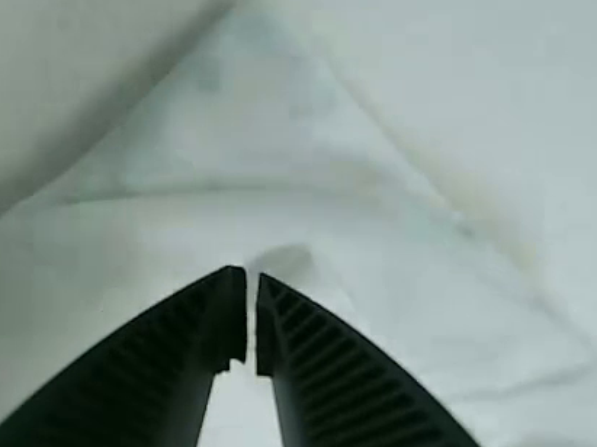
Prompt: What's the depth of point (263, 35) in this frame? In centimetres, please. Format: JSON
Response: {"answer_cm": 20.1}

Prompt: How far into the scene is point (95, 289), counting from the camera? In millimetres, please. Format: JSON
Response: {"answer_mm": 190}

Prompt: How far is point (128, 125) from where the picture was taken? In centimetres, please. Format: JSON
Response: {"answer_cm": 19.4}

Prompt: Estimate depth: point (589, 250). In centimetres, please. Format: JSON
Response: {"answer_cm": 21.8}

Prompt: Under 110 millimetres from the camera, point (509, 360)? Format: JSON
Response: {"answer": false}

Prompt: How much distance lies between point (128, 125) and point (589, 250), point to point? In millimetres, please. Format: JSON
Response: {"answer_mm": 152}

